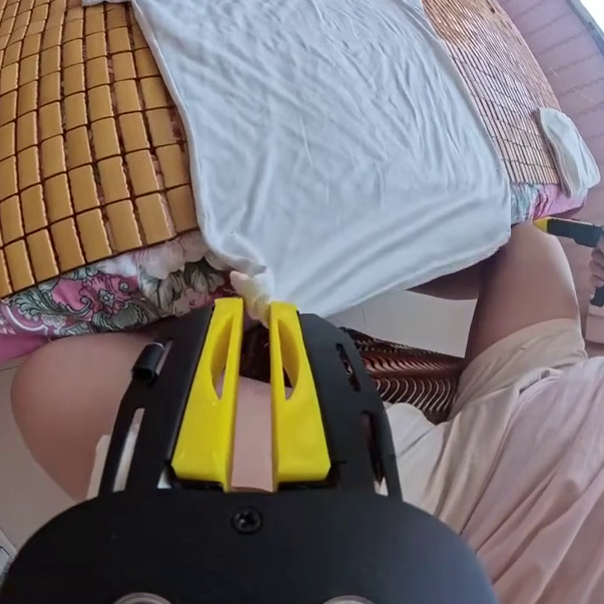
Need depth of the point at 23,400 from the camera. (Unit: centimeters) 15.3 centimeters
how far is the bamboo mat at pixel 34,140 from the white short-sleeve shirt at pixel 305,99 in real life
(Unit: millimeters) 248 millimeters
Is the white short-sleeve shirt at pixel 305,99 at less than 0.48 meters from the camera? yes
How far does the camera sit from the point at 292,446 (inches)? 2.6 inches
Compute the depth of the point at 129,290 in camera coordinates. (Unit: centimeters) 19.2 centimeters
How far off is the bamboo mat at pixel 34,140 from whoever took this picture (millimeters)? 139 millimeters
